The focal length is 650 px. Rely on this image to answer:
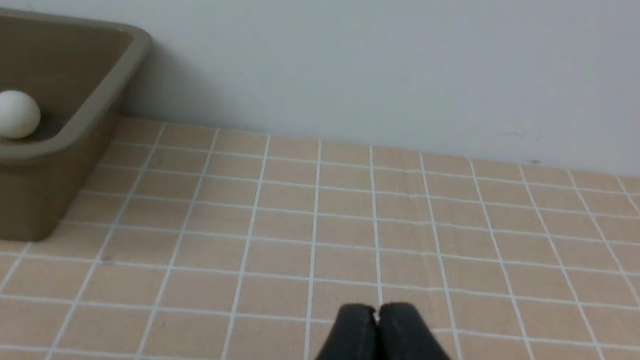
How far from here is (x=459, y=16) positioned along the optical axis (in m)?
0.543

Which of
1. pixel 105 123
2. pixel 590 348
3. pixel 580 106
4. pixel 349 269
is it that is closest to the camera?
pixel 590 348

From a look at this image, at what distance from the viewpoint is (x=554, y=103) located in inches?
22.75

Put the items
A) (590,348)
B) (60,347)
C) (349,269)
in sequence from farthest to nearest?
(349,269), (590,348), (60,347)

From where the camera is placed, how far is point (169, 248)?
46.2cm

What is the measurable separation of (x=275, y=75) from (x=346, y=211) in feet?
0.497

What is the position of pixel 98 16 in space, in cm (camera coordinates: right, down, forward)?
(-18.9, -14.1, 57.3)

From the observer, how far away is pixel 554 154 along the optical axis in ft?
1.984

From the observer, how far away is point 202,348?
387mm

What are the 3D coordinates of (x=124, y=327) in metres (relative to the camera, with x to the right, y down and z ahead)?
(-0.116, 0.088, 0.397)

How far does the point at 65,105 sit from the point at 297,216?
23.9 centimetres

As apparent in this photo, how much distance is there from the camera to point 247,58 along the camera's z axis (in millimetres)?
582

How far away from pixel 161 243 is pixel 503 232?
10.28 inches

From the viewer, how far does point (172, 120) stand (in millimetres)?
624

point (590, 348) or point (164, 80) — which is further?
point (164, 80)

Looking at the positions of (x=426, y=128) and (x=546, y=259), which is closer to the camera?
(x=546, y=259)

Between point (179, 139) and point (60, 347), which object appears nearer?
point (60, 347)

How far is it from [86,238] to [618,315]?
14.57 inches

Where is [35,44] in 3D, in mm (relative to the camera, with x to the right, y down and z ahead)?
(-237, -113, 563)

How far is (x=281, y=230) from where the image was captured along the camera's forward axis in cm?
49.0

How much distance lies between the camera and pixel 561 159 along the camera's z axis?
1.988 feet

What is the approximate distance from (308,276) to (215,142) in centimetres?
19.6

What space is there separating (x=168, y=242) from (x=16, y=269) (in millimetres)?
95
